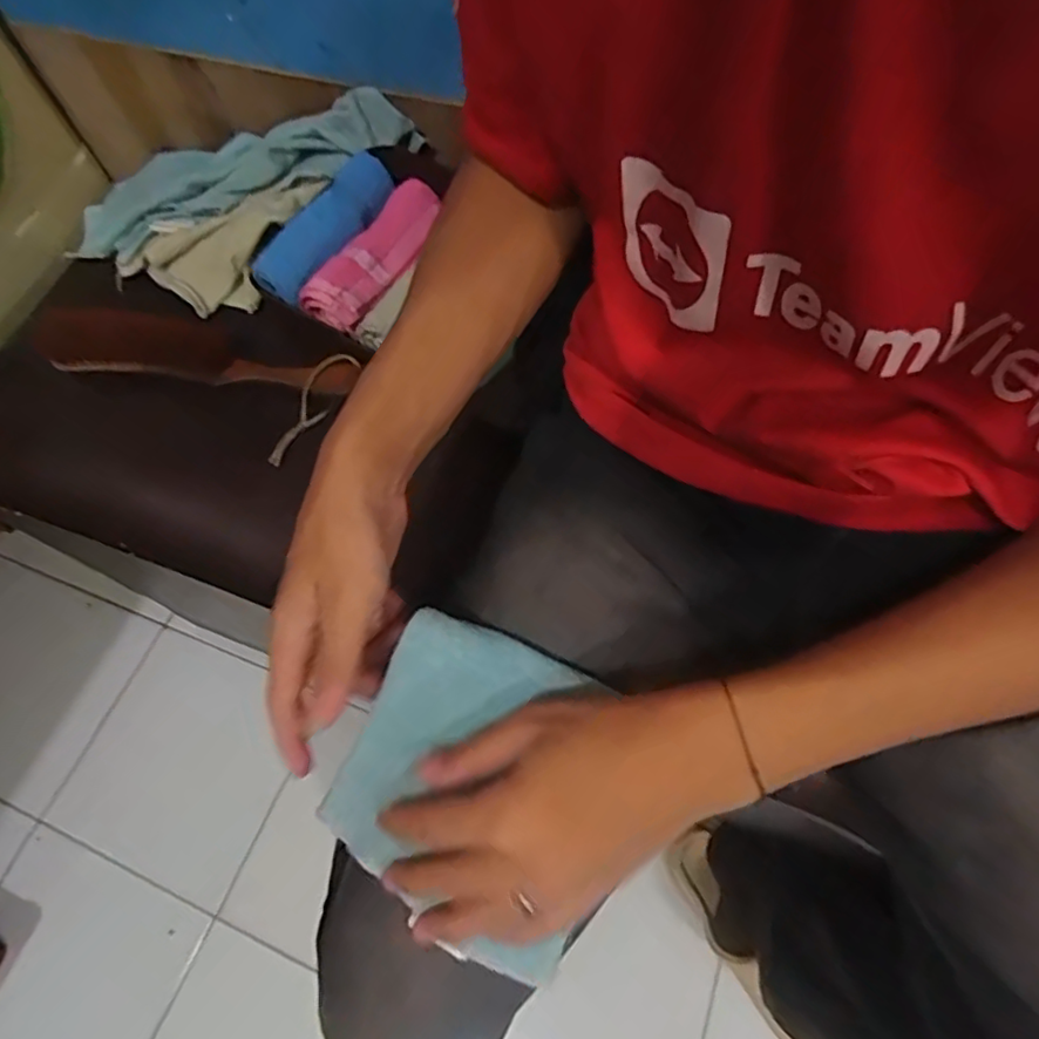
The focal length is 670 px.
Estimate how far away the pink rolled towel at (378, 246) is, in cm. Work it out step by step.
Edge pixels: (434, 192), (318, 320)
Actual span ≈ 13.4 cm
Span in the image = √((434 − 318)² + (320 − 192)²) = 173 px
Distance from the camera = focal length × actual span ÷ span in the image = 670 × 13.4 ÷ 173 = 51.9 cm
